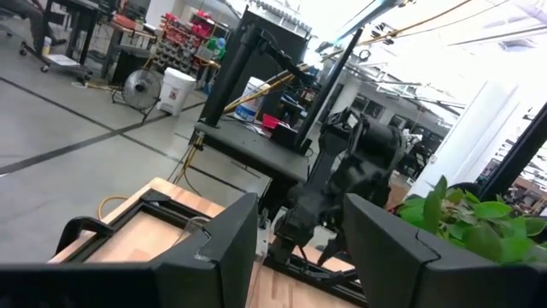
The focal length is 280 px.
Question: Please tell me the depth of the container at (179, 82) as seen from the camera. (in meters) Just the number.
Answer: 3.63

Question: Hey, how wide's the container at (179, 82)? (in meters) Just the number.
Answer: 0.33

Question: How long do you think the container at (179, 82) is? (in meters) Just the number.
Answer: 0.56

